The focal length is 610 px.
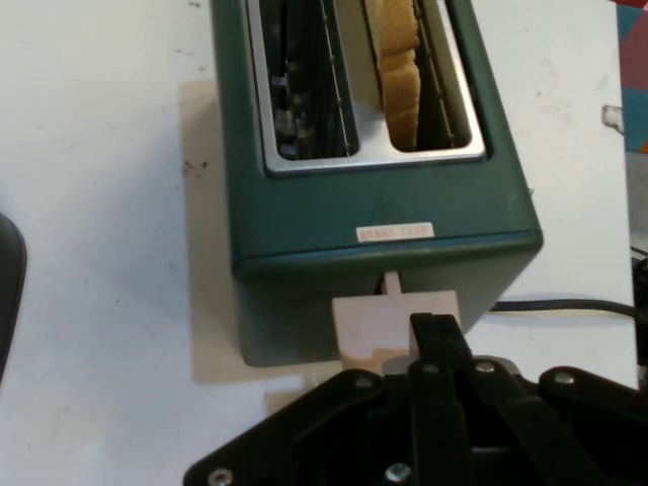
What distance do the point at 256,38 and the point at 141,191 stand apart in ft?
0.59

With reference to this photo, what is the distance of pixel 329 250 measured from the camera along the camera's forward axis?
0.24 m

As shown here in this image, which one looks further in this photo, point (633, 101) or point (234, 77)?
point (633, 101)

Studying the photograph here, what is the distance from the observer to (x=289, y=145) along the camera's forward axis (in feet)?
1.17

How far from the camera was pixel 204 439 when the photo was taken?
0.36 metres

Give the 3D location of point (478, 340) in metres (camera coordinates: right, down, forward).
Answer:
(0.099, 0.063, 0.394)

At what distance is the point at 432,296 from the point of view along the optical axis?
24.7 centimetres

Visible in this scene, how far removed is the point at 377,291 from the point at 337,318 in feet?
0.10

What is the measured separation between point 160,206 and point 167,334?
92mm

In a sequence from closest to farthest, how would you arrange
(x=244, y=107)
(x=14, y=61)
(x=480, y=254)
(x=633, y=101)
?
1. (x=480, y=254)
2. (x=244, y=107)
3. (x=14, y=61)
4. (x=633, y=101)

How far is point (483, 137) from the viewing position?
0.882ft

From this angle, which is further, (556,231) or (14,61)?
(14,61)

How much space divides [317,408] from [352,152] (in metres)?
0.16

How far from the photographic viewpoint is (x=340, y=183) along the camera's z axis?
0.25 meters

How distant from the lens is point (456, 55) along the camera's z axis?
0.28m

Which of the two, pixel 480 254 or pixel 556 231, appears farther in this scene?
pixel 556 231

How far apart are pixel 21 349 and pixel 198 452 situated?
0.13 m

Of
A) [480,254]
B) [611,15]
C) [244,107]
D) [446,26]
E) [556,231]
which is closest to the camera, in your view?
[480,254]

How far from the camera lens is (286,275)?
242 millimetres

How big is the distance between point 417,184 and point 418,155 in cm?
1.3

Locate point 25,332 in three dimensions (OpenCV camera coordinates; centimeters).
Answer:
(-18.3, 5.6, 37.9)

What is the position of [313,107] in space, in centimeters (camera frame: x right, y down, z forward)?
(-0.7, -7.9, 36.0)

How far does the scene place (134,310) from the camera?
0.39 meters
